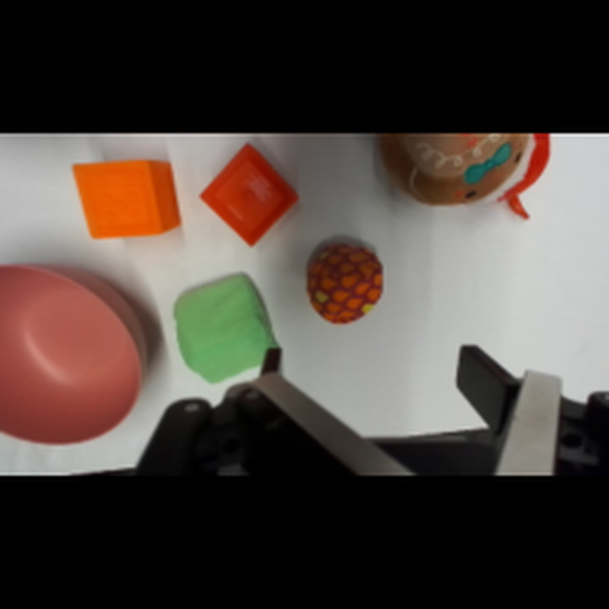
Looking through the camera, the pink bowl is about 0.339 m away.
The distance from the white table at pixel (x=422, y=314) to the red ball at pixel (x=343, y=281) is 0.121 m.
The distance separating the green block at pixel (x=224, y=327) and the pink bowl at pixel (x=61, y=354) is roughly 0.185 m.
In reality, the red ball is 0.062 m wide.
The green block sits 0.301 m from the camera.
